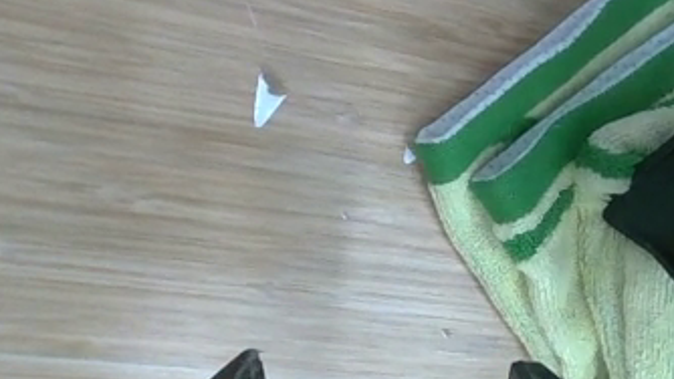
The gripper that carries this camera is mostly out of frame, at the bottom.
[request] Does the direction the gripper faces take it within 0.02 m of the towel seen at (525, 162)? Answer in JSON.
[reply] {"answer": false}
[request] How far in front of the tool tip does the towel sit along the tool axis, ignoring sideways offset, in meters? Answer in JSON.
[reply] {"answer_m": 0.095}
